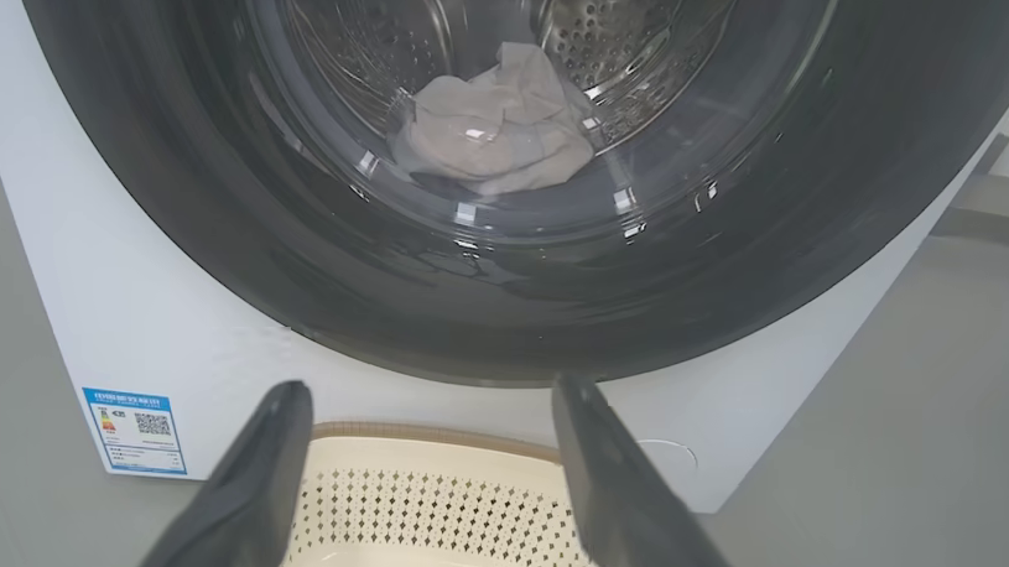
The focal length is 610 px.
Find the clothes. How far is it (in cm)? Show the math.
Pixel: (498, 131)
Edges: (421, 171), (576, 89)
Size in the image = sqrt((576 - 421)^2 + (171 - 89)^2) = 175 px
True size: about 11.3 cm
Depth = focal length * true size / size in the image = 610 * 11.3 / 175 = 39.4 cm
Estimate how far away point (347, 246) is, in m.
0.339
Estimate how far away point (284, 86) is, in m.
0.320
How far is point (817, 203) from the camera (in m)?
0.313
